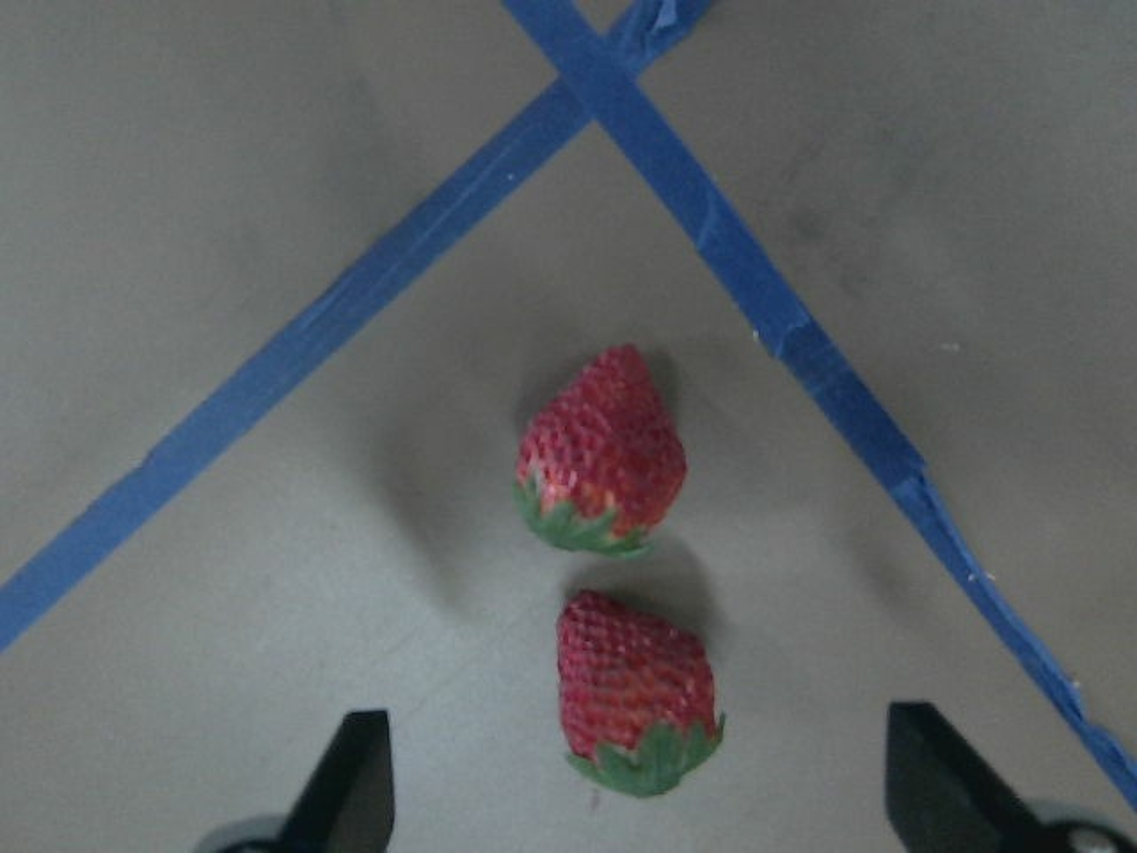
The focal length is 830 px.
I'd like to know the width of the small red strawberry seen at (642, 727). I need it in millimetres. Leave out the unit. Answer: 29
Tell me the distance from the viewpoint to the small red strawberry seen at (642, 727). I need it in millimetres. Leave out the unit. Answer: 150
